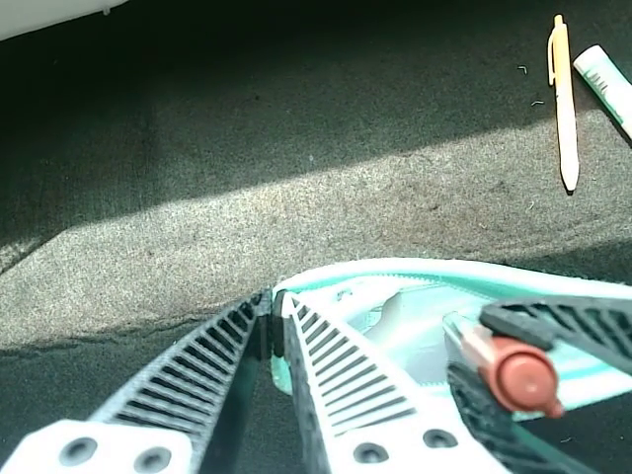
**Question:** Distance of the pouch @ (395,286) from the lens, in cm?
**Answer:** 17.2cm

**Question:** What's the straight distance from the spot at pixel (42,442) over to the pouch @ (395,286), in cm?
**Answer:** 12.7cm

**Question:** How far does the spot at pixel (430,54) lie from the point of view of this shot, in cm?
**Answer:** 28.7cm

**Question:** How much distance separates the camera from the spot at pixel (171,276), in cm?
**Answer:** 29.9cm

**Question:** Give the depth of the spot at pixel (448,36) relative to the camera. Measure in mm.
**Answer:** 287mm

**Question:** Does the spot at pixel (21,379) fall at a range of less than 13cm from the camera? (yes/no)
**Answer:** no

